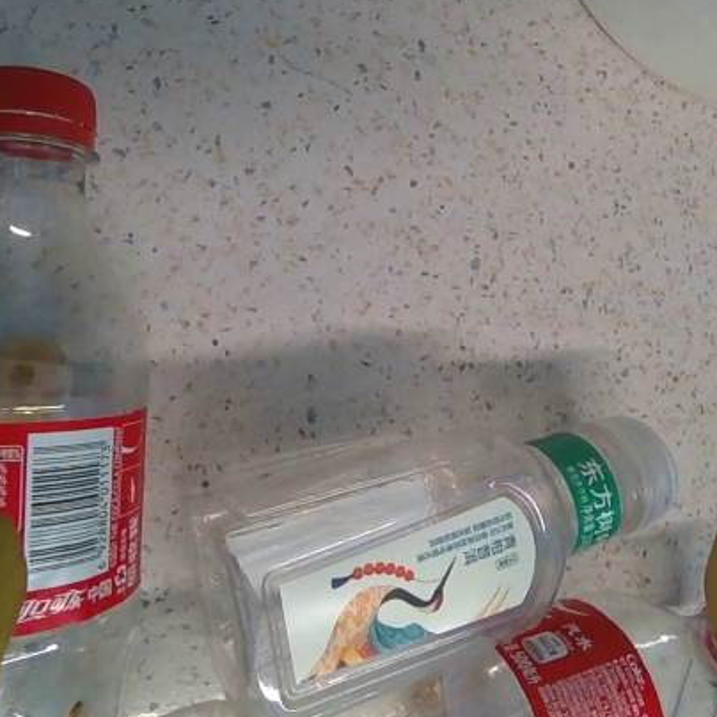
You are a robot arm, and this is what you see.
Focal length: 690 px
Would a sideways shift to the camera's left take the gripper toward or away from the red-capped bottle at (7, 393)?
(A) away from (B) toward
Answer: B
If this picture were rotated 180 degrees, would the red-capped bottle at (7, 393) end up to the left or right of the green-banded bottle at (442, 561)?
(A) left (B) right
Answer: B
